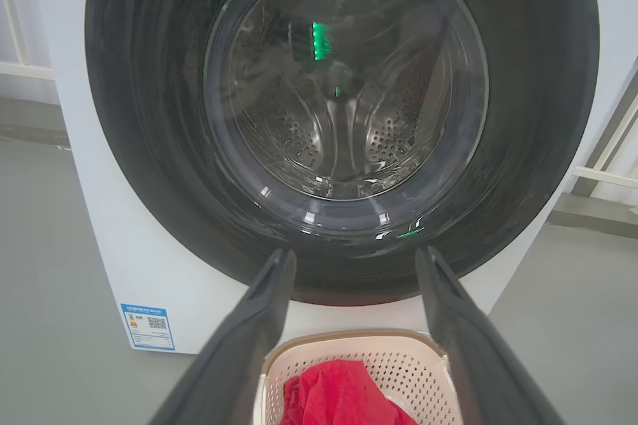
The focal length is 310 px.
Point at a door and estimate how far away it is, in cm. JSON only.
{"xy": [521, 143], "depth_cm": 32.3}
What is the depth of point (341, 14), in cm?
29.8
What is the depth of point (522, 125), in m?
0.315
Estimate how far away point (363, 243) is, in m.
0.400
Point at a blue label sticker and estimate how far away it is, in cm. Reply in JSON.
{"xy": [148, 327], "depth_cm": 48.5}
